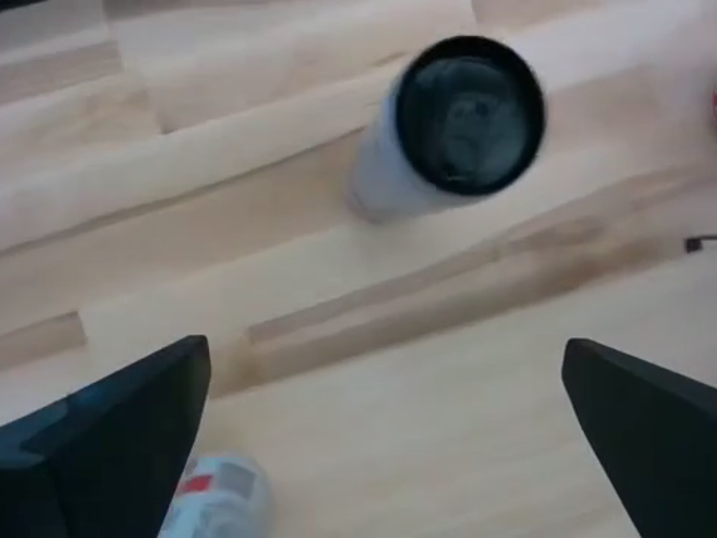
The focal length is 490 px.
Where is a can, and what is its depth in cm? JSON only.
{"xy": [451, 141], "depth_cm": 16.9}
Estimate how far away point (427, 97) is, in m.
0.167
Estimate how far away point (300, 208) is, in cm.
31.7
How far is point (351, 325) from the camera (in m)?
0.321
